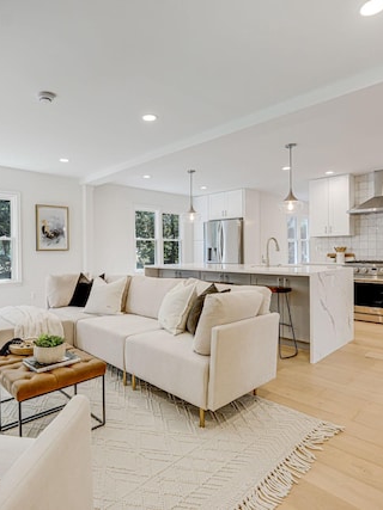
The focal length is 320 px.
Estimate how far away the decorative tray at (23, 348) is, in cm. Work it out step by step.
Edge pixels: (9, 347), (33, 348)
Physical size ≈ 17.7 cm
Apparent size = √((33 − 9)² + (348 − 347)²) = 24 px
Distance = focal length × physical size ÷ apparent size = 320 × 17.7 ÷ 24 = 236.0 cm
